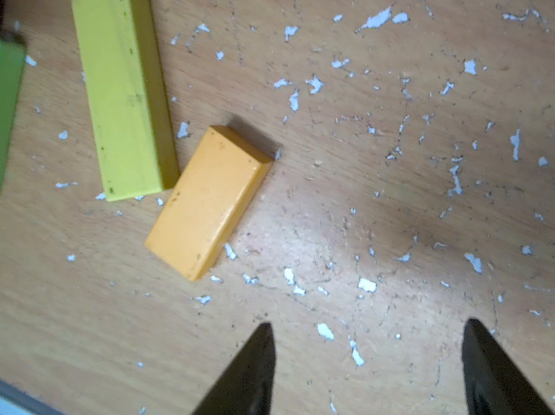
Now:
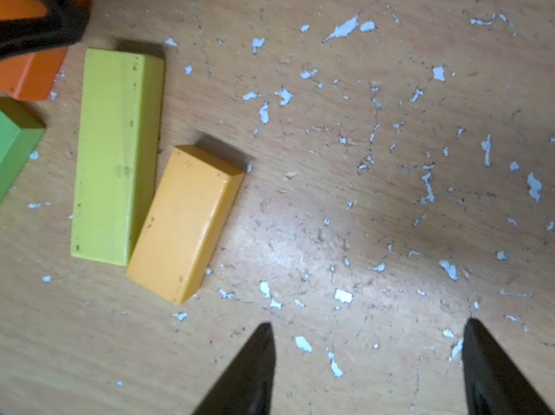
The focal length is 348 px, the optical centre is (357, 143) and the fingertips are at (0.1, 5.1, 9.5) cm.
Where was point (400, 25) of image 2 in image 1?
[432, 18]
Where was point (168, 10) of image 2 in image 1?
out of view
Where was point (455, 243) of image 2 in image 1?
[481, 236]
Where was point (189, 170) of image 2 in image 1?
[220, 151]
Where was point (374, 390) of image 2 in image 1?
[395, 380]
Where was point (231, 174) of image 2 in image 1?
[261, 162]
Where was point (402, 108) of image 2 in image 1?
[432, 100]
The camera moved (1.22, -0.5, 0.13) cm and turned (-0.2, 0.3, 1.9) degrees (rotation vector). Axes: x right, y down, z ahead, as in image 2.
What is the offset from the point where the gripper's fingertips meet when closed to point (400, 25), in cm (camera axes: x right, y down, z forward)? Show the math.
Same point in image 1: (432, 18)
Lens distortion: small
With the camera's turn undone = (432, 18) rotated by (0.2, -0.3, -1.9) degrees = (426, 14)
Disparity in x = 426 - 400 = 26 px
Pixels from centre = 426 - 357 = 69 px
Depth = (focal length * move right - pixels from centre * move ahead) / disparity = (348 * 1.22 - 69 * 0.13) / 26 = (424.56 - 8.97) / 26 = 415.59 / 26 = 16.0 cm
Right of the camera: about 2.0 cm
Down from the camera: about -5.1 cm
From the fingertips = (right, down, depth) - fingertips = (2.0, -5.1, 16.0) - (0.1, 5.1, 9.5) = (1.9, -10.2, 6.5) cm
Would closing now pinch that exact spot? no
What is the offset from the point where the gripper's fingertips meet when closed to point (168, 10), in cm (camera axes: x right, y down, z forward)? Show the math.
Same point in image 1: out of view, so can't triangulate
Depth: about 16.4 cm
Right of the camera: about -8.9 cm
Down from the camera: about -5.9 cm
From the fingertips = (right, down, depth) - fingertips = (-8.9, -5.9, 16.4) - (0.1, 5.1, 9.5) = (-9.0, -11.0, 6.9) cm
Would closing now pinch that exact spot? no
